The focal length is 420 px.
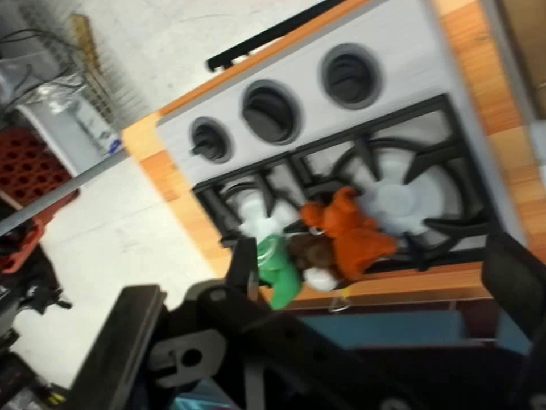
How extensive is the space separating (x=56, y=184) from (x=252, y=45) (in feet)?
3.005

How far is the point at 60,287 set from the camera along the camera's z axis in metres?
2.402

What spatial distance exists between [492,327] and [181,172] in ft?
1.087

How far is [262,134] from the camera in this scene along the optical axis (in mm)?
348

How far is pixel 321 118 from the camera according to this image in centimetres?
33.4

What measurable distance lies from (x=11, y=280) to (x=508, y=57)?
2.590m

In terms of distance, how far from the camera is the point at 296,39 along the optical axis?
32.3cm

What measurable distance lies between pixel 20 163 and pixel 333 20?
1.047 m

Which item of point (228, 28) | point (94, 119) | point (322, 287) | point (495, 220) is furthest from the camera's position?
point (94, 119)

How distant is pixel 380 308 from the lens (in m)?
0.426

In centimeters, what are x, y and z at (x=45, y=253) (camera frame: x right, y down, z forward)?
(-118.0, 25.3, 226.5)

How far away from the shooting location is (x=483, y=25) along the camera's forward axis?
0.257 meters

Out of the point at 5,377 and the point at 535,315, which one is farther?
the point at 5,377

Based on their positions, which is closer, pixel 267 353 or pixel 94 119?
pixel 267 353

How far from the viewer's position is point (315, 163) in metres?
0.362

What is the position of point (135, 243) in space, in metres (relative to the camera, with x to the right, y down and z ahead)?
(-0.563, 0.159, 1.769)

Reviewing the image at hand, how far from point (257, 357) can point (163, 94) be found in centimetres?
120.0

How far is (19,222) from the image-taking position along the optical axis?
0.916m

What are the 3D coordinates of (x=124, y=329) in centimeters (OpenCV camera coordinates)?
(-3.3, 2.8, 9.5)

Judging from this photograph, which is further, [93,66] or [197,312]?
[93,66]

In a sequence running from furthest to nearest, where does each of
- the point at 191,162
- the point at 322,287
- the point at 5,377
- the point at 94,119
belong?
the point at 5,377 > the point at 94,119 > the point at 191,162 > the point at 322,287

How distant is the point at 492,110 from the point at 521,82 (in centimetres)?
7.2

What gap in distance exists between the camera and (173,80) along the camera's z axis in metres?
1.157
